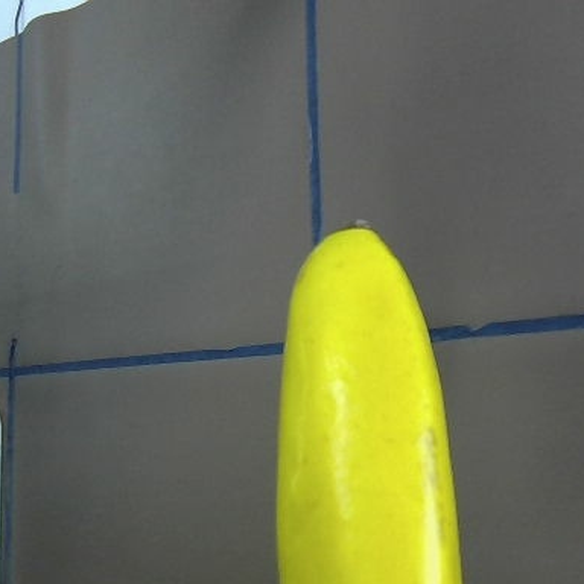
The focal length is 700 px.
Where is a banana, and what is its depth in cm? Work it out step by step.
Pixel: (367, 513)
Opposite edges: (278, 486), (451, 475)
Size in pixels = √((451 - 278)² + (486 - 475)²) = 173 px
Physical size ≈ 3.6 cm
Depth = focal length × physical size / size in pixels = 700 × 3.6 / 173 = 14.6 cm
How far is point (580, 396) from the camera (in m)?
0.471
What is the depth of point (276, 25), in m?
0.630
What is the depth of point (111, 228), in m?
0.720
